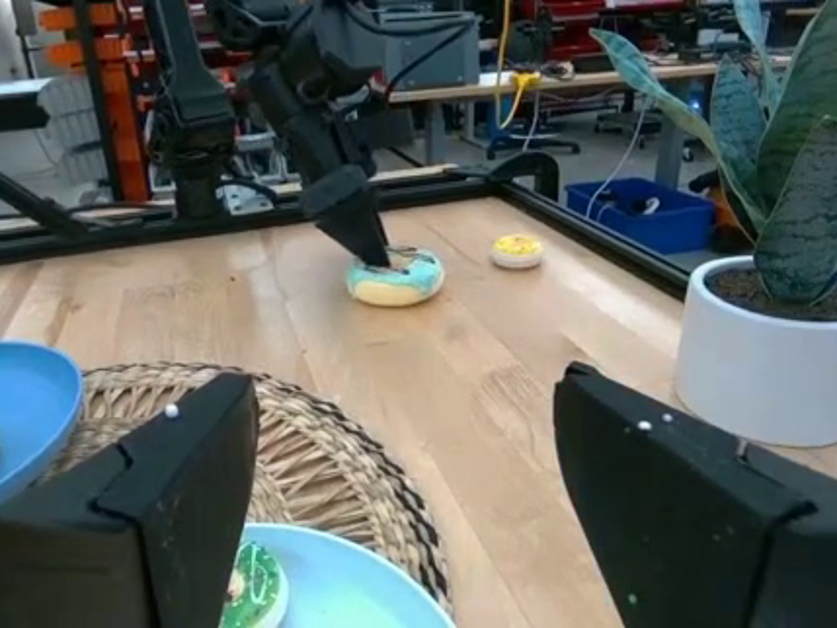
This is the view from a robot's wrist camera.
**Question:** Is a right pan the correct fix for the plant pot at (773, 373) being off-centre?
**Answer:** yes

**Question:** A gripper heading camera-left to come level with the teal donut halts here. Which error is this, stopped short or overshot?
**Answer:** overshot

